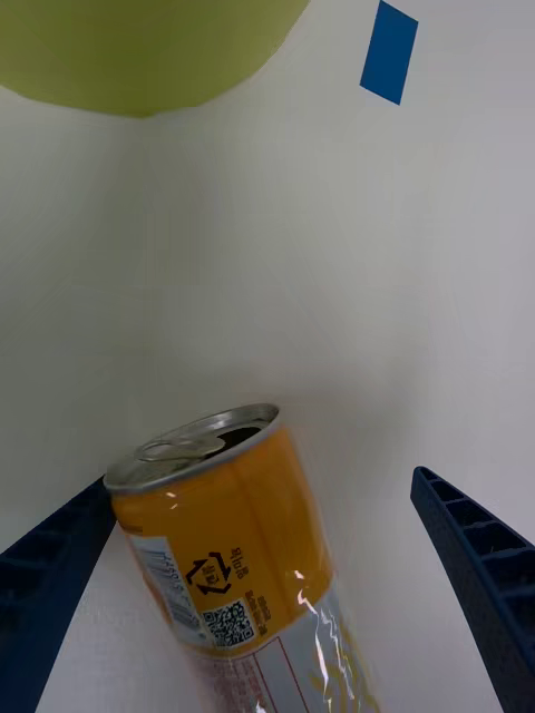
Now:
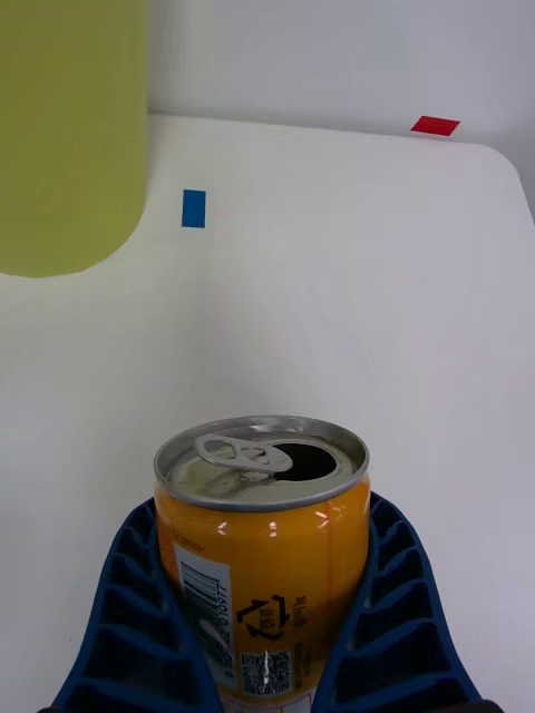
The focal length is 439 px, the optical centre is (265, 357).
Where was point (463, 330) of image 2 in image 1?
out of view
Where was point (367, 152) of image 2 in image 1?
out of view
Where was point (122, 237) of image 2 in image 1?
[247, 67]
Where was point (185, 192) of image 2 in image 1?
[380, 9]
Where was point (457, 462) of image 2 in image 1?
out of view
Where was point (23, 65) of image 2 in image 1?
out of view
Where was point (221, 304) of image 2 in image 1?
[393, 274]
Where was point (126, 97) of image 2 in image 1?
out of view
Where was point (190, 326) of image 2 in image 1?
[331, 305]
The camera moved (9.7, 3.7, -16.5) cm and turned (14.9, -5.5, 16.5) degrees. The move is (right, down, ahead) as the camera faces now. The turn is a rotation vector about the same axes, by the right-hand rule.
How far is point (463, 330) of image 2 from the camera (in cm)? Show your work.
Same point in image 1: out of view, so can't triangulate
Depth ≈ 37.3 cm
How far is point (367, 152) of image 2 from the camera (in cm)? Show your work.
Same point in image 1: out of view, so can't triangulate
Depth ≈ 42.0 cm
